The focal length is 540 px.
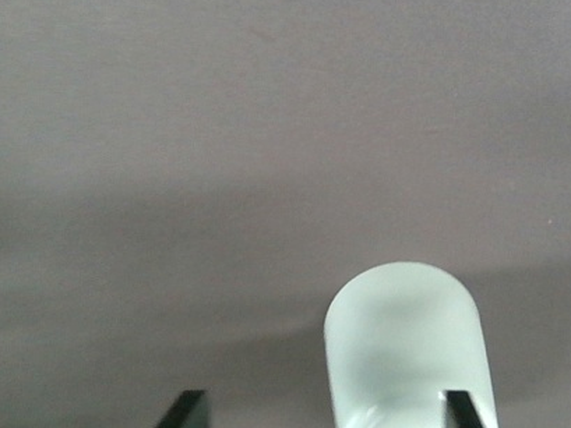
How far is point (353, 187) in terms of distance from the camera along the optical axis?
0.24 meters

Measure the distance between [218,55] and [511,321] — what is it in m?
0.19

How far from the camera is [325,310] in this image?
0.27 meters

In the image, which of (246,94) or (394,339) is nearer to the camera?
(394,339)

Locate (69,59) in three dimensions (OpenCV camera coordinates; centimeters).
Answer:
(-8.9, -6.4, 23.7)

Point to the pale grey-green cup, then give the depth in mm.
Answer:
(409, 384), 182 mm

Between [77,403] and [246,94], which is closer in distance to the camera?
[246,94]

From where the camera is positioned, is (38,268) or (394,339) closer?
(394,339)

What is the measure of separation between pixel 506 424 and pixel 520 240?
0.11 metres

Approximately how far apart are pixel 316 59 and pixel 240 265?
101 millimetres

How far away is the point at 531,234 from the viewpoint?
24.3 centimetres

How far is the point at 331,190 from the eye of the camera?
24.5cm

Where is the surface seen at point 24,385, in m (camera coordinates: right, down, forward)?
(-0.134, 0.089, 0.293)

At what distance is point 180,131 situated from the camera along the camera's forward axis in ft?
0.80

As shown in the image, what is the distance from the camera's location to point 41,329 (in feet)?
0.92

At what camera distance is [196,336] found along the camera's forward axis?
27.5cm

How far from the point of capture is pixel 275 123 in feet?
0.78
